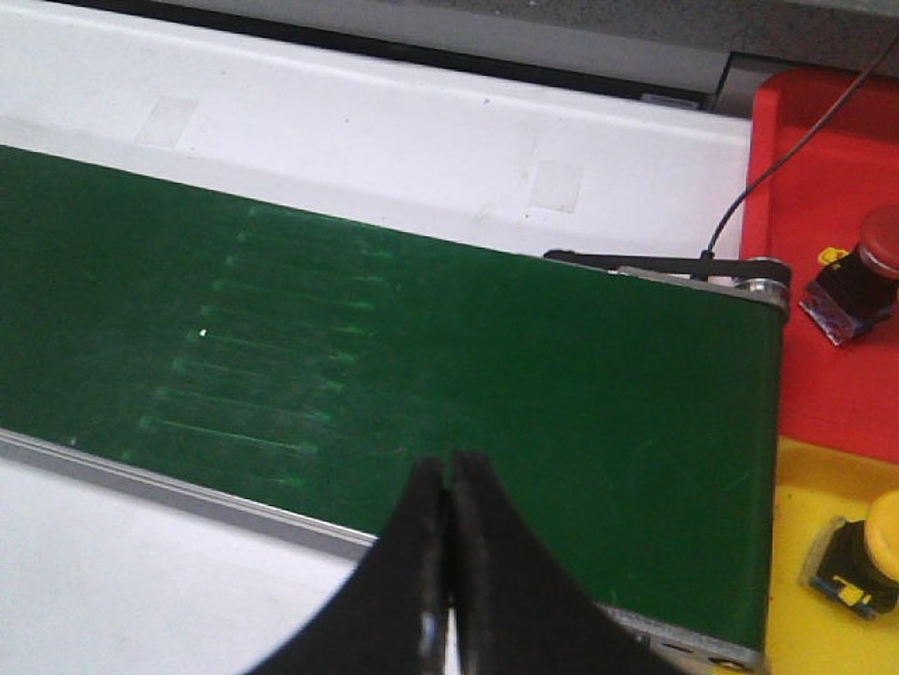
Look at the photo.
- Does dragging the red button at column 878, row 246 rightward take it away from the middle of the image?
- Yes
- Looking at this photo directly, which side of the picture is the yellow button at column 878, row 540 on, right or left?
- Right
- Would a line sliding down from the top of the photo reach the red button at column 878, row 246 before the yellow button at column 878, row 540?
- Yes
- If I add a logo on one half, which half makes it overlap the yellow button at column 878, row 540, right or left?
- Right
